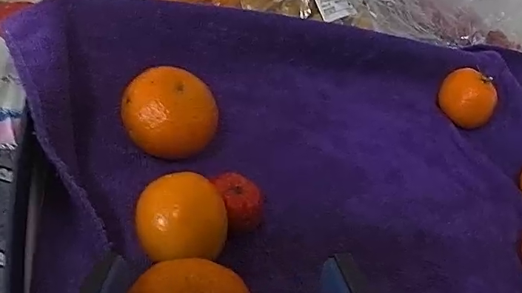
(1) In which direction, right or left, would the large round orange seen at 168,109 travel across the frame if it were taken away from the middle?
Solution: left
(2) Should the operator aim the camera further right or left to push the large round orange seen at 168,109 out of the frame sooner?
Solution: right
